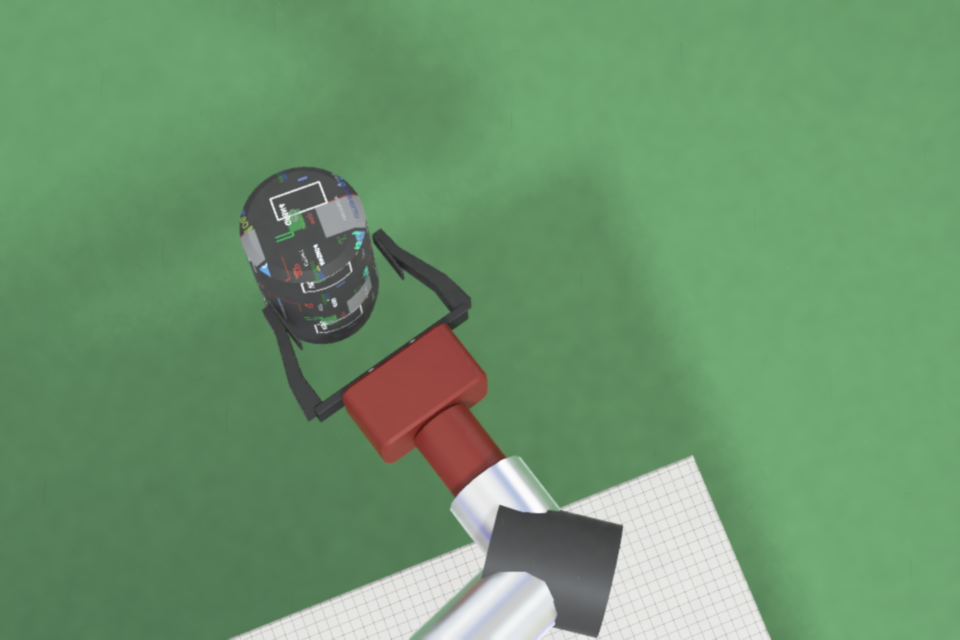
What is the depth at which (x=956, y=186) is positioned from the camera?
2117mm

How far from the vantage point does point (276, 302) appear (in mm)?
1241

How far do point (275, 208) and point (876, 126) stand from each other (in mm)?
1121

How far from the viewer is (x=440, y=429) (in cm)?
119.3

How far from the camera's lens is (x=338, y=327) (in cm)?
127.6

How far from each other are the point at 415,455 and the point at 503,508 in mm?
890

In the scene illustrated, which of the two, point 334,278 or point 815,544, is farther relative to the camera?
point 815,544

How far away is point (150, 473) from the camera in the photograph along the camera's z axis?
2046 mm

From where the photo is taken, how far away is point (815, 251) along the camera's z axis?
210.0cm

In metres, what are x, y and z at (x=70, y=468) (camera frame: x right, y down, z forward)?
(-0.463, 0.168, 2.047)

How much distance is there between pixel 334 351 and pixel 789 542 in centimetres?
55.7

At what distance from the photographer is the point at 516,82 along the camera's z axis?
7.044 feet

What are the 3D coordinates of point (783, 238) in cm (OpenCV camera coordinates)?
(35.2, -9.5, 210.4)

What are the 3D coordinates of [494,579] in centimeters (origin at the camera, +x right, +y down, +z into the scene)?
(0.9, 16.4, 114.3)

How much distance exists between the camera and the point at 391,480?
6.703ft

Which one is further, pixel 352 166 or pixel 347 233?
pixel 352 166

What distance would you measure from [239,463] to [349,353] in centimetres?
17.6

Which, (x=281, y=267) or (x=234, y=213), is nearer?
(x=281, y=267)

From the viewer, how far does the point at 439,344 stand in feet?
3.974

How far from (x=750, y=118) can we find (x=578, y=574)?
3.608 ft

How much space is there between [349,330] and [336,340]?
21mm
